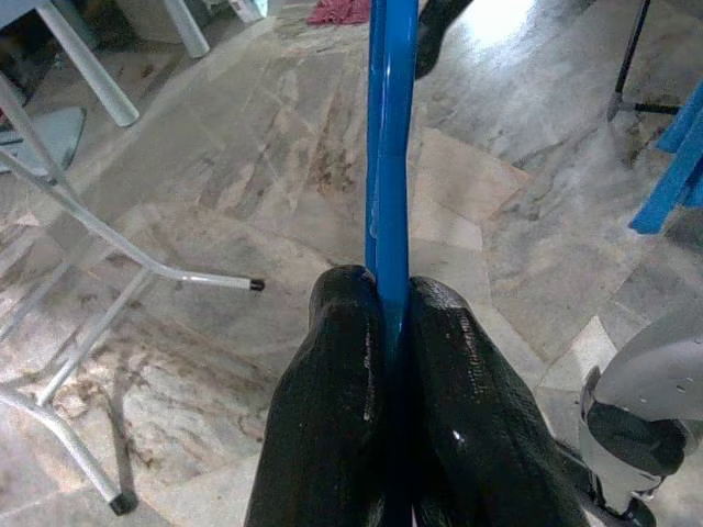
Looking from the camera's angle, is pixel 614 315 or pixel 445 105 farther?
pixel 445 105

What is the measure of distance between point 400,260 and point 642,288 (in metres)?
0.977

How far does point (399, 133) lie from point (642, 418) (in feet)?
1.340

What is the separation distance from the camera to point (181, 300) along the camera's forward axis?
3.414ft

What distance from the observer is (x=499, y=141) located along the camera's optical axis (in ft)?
3.857

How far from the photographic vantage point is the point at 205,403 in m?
0.889

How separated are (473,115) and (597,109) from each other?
31.5 centimetres

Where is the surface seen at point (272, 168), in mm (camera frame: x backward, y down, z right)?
(-1244, -258, -228)

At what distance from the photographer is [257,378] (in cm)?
90.0

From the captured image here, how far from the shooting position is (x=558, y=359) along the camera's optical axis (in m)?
0.833

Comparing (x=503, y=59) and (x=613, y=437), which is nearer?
(x=613, y=437)

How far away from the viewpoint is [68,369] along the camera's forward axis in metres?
0.858

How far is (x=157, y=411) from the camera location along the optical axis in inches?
35.39

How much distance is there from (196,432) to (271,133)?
0.860 m

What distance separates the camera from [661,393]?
1.131ft

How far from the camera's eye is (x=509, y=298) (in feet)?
3.012

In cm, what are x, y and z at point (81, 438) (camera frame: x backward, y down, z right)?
(-89.5, 35.5, -54.8)

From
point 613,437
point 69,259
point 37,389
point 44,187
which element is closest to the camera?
point 613,437

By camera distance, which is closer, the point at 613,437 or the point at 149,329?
the point at 613,437

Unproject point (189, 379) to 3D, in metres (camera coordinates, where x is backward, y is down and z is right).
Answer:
(-0.924, 0.243, -0.342)

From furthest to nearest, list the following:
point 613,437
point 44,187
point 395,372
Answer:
point 44,187 > point 613,437 > point 395,372

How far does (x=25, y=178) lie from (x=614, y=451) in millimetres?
958

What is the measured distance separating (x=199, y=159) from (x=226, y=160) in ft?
0.310
